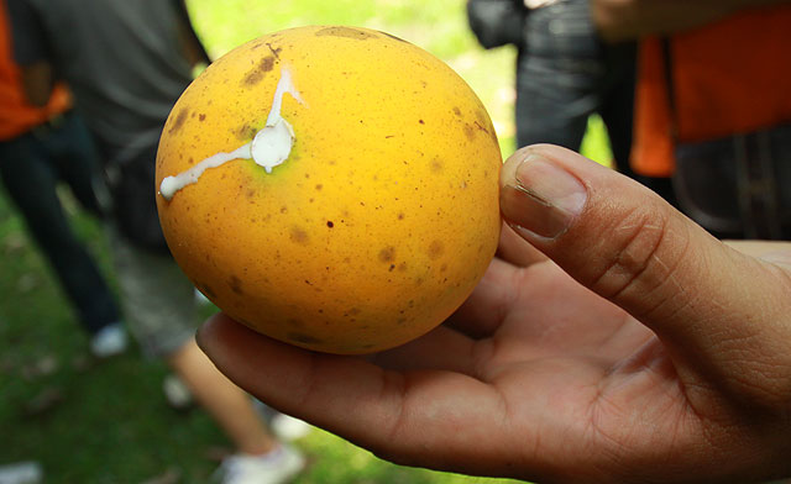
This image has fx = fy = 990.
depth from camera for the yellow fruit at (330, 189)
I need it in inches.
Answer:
8.9 inches
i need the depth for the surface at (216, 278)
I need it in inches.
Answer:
9.4 inches
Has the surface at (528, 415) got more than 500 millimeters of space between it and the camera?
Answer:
Nope
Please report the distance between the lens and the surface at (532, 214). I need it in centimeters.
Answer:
23.9 centimeters
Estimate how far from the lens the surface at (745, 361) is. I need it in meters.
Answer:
0.232 meters
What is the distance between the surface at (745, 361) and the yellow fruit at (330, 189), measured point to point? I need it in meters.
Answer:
0.105 meters
